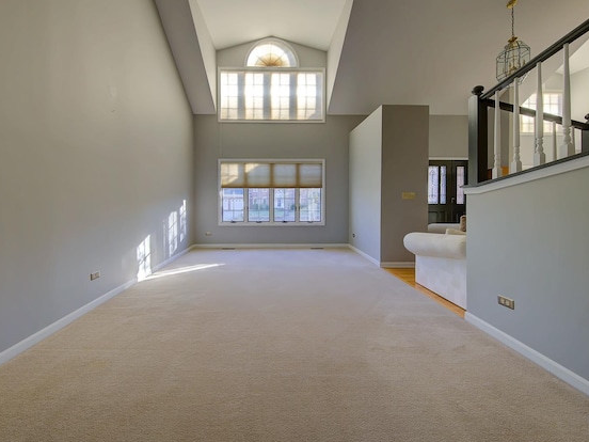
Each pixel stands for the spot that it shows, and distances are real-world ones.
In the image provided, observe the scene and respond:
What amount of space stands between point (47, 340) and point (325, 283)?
10.2 feet

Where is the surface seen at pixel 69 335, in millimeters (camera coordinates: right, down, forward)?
(-1776, 906, 2803)

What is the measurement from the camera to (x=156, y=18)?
5722 millimetres

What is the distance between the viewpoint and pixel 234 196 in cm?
872

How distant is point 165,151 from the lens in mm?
6220

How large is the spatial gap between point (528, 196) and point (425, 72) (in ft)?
18.9

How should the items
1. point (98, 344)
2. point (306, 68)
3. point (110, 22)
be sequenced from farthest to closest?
1. point (306, 68)
2. point (110, 22)
3. point (98, 344)

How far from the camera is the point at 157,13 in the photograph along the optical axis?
5792 millimetres

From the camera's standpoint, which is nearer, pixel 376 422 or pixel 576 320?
pixel 376 422

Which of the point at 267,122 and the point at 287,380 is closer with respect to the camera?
the point at 287,380

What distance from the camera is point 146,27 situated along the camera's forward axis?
5252 mm

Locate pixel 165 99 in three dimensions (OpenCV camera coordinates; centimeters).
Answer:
(-225, -211, 624)

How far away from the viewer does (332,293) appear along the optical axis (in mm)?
4256

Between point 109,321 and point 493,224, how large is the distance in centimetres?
333

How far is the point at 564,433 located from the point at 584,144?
3274mm

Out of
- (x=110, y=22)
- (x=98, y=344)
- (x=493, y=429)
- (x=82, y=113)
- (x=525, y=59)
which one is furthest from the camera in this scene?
(x=525, y=59)

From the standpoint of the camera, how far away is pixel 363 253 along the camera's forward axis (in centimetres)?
732

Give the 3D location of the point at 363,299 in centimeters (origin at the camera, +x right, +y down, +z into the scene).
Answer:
(75, 86, 398)

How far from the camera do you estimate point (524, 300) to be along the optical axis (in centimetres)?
250

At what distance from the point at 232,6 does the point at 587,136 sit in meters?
6.06

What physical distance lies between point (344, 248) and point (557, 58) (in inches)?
228

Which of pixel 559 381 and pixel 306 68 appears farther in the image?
pixel 306 68

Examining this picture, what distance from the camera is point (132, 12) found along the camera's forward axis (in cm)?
471
